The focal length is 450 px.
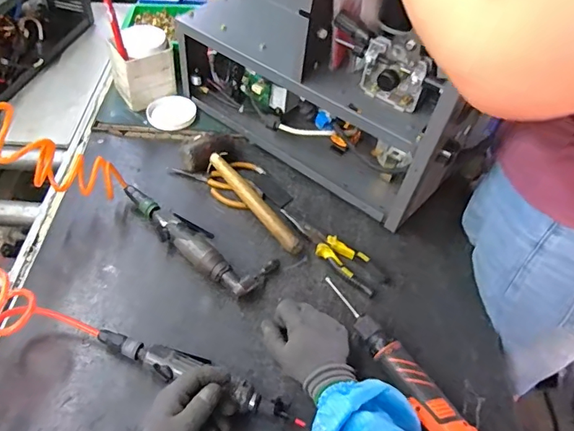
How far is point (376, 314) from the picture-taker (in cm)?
67.1

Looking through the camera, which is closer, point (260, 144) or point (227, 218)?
point (227, 218)

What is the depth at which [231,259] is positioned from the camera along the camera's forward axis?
720 mm

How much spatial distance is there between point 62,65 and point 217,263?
72.7 centimetres

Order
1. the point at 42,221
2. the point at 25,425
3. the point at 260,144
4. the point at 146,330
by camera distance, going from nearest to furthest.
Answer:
the point at 25,425
the point at 146,330
the point at 42,221
the point at 260,144

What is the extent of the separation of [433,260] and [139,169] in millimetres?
543

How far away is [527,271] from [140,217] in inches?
22.42

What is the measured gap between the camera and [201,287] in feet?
2.187

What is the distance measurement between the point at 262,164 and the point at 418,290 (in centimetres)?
35.3

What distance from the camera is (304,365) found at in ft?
1.864

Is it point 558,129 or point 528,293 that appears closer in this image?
point 558,129

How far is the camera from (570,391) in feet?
3.933

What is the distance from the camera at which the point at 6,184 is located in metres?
1.111

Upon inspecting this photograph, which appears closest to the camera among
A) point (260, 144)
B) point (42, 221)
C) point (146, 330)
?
point (146, 330)

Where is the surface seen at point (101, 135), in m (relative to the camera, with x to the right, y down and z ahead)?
(-0.383, -0.164, 0.879)

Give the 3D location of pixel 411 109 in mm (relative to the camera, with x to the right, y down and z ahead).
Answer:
(170, -148, 683)

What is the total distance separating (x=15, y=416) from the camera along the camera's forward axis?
1.715 ft

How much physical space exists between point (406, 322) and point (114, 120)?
0.670m

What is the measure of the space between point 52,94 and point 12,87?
0.101 metres

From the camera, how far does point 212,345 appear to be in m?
0.615

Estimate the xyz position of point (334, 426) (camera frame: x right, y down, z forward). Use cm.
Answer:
(4.8, 22.7, 47.8)

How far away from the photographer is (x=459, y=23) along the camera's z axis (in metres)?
0.366

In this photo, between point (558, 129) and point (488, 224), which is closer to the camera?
point (558, 129)
